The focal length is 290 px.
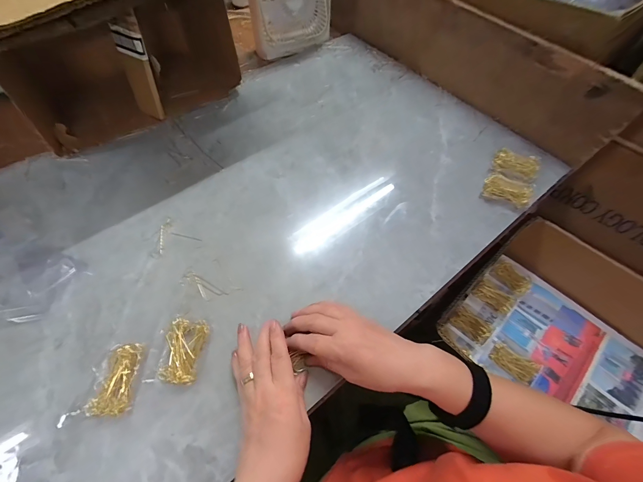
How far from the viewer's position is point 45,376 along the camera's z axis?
13.22 inches

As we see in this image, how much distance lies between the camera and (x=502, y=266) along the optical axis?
0.626 m

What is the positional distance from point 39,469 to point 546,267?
83.9 centimetres

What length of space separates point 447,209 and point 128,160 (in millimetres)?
547

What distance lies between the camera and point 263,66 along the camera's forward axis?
0.673 m

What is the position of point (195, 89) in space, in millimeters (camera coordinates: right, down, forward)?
(-269, -324, 622)

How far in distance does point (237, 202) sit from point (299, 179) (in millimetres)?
110

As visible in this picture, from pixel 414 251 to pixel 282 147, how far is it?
0.300 metres

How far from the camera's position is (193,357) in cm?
33.9

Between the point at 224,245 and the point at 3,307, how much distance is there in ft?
0.930

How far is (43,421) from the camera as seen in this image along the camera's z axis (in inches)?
12.19

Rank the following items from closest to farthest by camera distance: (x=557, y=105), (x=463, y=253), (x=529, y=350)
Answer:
(x=463, y=253) → (x=557, y=105) → (x=529, y=350)

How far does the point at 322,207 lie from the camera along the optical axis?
461 mm

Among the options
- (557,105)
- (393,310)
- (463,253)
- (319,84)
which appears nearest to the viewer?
(393,310)

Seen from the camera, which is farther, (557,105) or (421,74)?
(421,74)

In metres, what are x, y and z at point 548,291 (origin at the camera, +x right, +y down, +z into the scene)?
(0.477, 0.106, 0.610)

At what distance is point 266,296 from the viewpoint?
15.25 inches

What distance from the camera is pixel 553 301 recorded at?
0.604m

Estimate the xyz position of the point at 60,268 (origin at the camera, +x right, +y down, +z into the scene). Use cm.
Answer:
(-36.0, 3.8, 40.0)

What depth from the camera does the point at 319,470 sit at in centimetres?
55.0

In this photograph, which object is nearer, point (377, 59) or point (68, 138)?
point (68, 138)

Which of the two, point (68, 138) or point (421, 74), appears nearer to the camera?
point (68, 138)

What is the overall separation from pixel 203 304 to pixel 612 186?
2.587 ft
